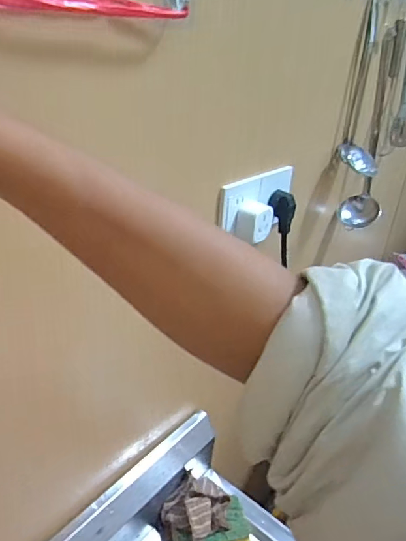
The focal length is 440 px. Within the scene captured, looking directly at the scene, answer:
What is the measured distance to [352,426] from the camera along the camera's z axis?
182 millimetres

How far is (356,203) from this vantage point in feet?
2.91

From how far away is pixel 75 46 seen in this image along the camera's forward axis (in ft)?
1.12

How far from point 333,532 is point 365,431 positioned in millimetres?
46

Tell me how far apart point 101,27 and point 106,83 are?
0.148ft

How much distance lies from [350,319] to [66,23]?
296 mm

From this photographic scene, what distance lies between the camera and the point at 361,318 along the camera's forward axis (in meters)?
0.21

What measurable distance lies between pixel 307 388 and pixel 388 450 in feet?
0.15

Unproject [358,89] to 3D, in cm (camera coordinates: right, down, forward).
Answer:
(27.4, -32.0, 76.6)

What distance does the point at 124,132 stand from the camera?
0.42 metres

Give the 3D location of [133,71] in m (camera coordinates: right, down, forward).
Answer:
(-0.063, -0.181, 0.397)

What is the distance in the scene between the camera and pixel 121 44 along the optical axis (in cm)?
37.2

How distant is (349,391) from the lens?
199mm

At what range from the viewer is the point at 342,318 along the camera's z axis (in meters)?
0.20

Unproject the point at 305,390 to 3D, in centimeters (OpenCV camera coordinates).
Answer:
(4.7, 5.5, 20.3)

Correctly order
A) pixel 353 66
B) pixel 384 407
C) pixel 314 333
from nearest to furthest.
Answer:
pixel 384 407, pixel 314 333, pixel 353 66

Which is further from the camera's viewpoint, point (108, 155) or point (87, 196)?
point (108, 155)

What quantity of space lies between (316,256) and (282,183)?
264 millimetres

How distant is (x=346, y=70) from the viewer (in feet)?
2.38

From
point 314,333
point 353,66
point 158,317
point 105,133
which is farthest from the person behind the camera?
point 353,66

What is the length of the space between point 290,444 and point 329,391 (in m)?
0.03

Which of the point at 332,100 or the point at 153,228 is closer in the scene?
the point at 153,228

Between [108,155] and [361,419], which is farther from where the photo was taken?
[108,155]
